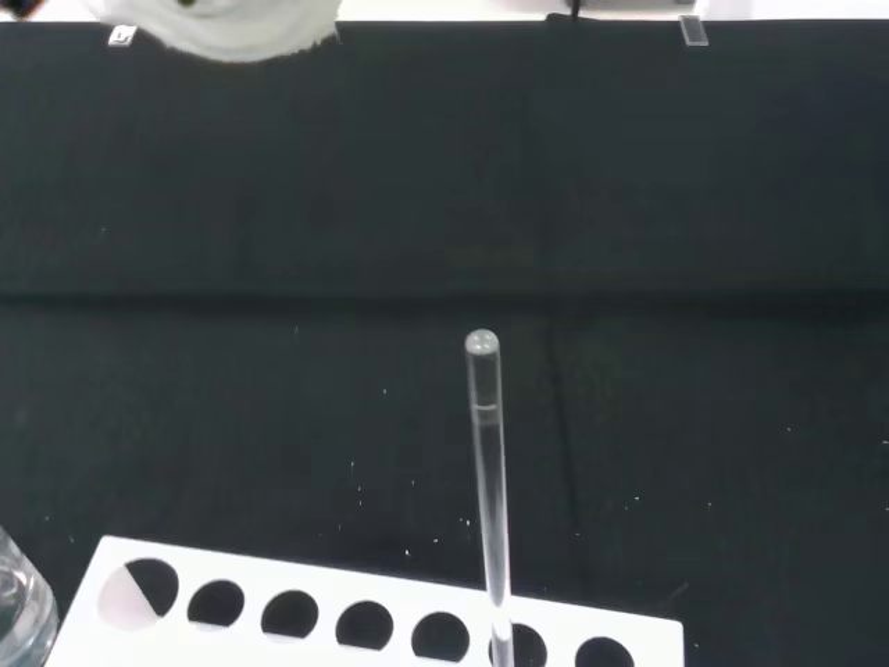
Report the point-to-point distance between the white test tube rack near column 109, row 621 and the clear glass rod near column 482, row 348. 21.0 centimetres
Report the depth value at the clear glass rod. 19.8 centimetres
